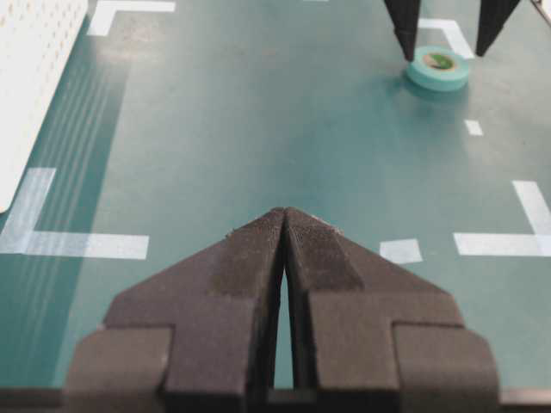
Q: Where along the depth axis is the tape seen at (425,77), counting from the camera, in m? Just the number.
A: 0.45
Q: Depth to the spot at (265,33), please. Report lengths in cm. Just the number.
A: 50
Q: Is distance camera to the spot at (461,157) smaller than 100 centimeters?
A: yes
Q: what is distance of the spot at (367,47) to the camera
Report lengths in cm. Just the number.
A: 49
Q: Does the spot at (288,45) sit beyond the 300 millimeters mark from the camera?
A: yes
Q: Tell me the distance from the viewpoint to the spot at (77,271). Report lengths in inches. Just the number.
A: 12
